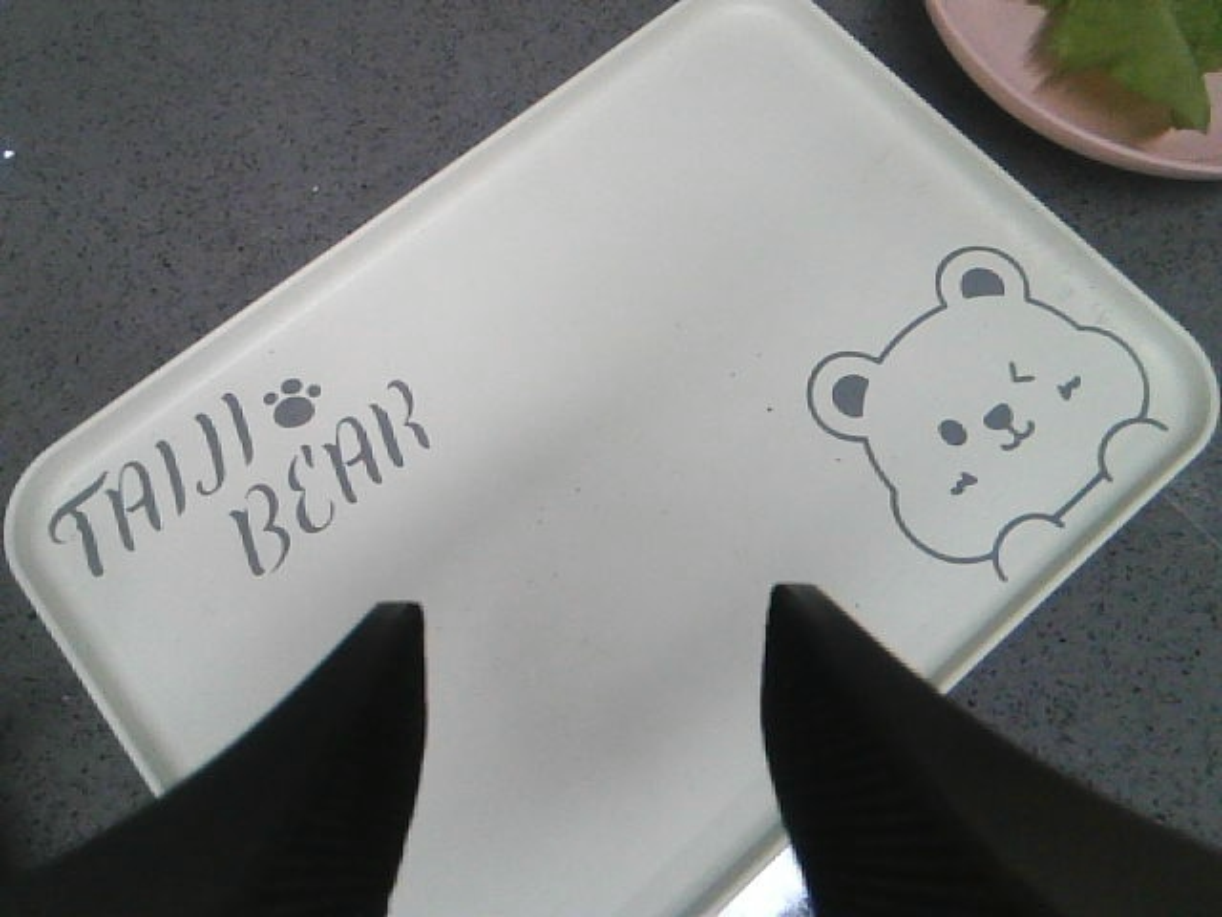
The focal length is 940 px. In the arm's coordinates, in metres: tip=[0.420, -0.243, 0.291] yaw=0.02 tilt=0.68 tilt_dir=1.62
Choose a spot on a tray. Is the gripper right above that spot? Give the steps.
Tray: pixel (722, 333)
Spot straight below the gripper: (588, 692)
Gap right in the image ≈ 0.051 m
Gap up in the image ≈ 0.133 m
Image right, in the arm's axes = (cos(yaw), sin(yaw)) = (cos(0.02), sin(0.02)) = (1.000, 0.020)
Image up, in the arm's axes = (-sin(yaw), cos(yaw)) = (-0.020, 1.000)
Move = gap right × image right + gap up × image up = 0.051 × (1.000, 0.020) + 0.133 × (-0.020, 1.000) = (0.048, 0.134) m
New position = tip + move = (0.420, -0.243) + (0.048, 0.134) = (0.468, -0.109) m
Distance to move = √(0.048² + 0.134²) = 0.142 m
Lined up (within 0.02 m)? 0.142 ≥ 0.02, so no
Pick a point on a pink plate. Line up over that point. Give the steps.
Pink plate: pixel (1093, 115)
Spot straight below the gripper: (588, 692)
Gap right in the image ≈ 0.200 m
Gap up in the image ≈ 0.223 m
Image right, in the arm's axes = (cos(yaw), sin(yaw)) = (cos(0.02), sin(0.02)) = (1.000, 0.020)
Image up, in the arm's axes = (-sin(yaw), cos(yaw)) = (-0.020, 1.000)
Move = gap right × image right + gap up × image up = 0.200 × (1.000, 0.020) + 0.223 × (-0.020, 1.000) = (0.196, 0.227) m
New position = tip + move = (0.420, -0.243) + (0.196, 0.227) = (0.616, -0.016) m
Distance to move = √(0.196² + 0.227²) = 0.300 m
Lined up already (within 0.02 m)? 0.300 ≥ 0.02, so no
